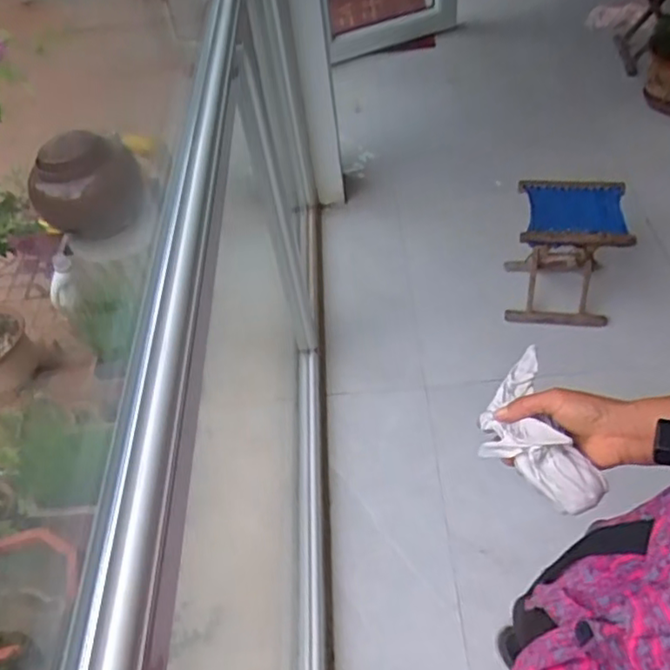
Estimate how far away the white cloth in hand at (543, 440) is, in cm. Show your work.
Endpoints: (515, 363), (592, 508)
Real size ~ 15.7 cm
Size in the image = sqrt((592 - 515)**2 + (508 - 363)**2) = 164 px
Focal length ~ 630 px
Distance = focal length * real size / size in the image = 630 * 15.7 / 164 = 60.3 cm
